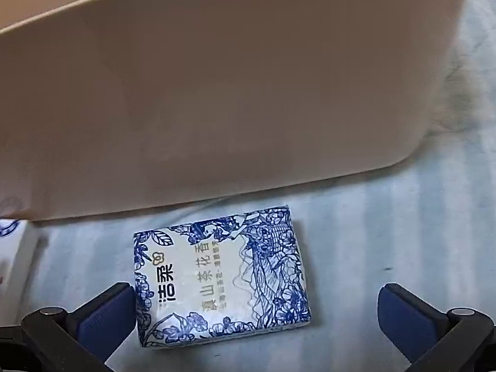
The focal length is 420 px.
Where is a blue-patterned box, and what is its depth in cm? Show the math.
Pixel: (216, 278)
Endpoints: (206, 220), (227, 337)
Size in pixels = sqrt((227 - 206)**2 + (337 - 220)**2) = 119 px
Physical size ~ 3.9 cm
Depth = focal length * physical size / size in pixels = 420 * 3.9 / 119 = 13.8 cm
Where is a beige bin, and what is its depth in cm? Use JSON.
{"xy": [207, 21], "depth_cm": 10.0}
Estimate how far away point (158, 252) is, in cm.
13.6
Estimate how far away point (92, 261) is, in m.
0.181
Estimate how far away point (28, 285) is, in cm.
17.9
